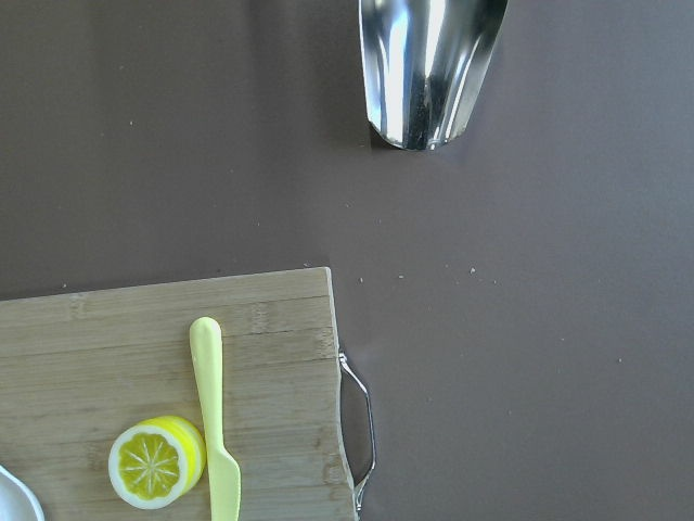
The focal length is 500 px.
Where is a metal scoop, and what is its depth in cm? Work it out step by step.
Pixel: (425, 48)
Edge pixels: (363, 74), (484, 74)
Size in the image = 484 - 363 = 121 px
Real size ~ 8.1 cm
Distance from the camera = focal length * real size / size in the image = 500 * 8.1 / 121 = 33.5 cm
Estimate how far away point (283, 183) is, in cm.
37.3
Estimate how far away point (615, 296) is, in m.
0.36
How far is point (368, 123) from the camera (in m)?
0.37
